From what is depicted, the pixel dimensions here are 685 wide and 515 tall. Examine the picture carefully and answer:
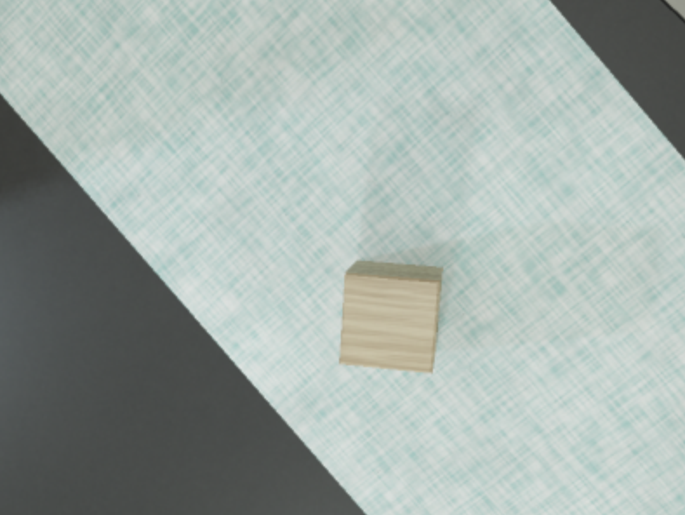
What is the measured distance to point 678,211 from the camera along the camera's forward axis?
0.414 m

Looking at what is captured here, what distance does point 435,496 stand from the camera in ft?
1.478

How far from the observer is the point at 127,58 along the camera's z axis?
1.453 ft

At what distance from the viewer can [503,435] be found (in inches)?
17.36

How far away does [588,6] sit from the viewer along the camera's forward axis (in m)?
0.408

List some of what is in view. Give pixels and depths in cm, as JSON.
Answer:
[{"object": "block", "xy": [390, 315], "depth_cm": 39.6}]

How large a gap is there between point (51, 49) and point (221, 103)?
9.5 cm

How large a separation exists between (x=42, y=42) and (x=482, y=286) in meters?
0.258

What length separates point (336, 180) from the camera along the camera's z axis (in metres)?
0.436

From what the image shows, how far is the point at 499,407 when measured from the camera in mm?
439

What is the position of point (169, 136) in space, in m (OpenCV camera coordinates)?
(-0.089, -0.062, 0.445)

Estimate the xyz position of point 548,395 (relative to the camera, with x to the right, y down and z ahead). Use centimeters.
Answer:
(10.4, 7.0, 43.5)

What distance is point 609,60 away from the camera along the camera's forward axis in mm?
410
